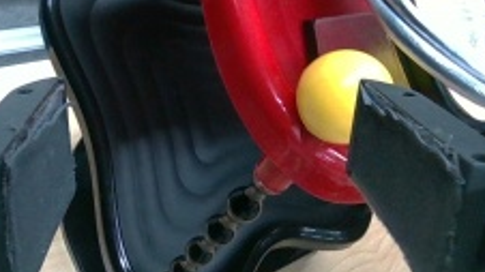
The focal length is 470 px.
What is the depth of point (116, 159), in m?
0.342
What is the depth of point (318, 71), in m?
0.151
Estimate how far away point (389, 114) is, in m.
0.091
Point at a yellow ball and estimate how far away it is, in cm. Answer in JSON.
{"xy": [335, 71], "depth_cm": 14.8}
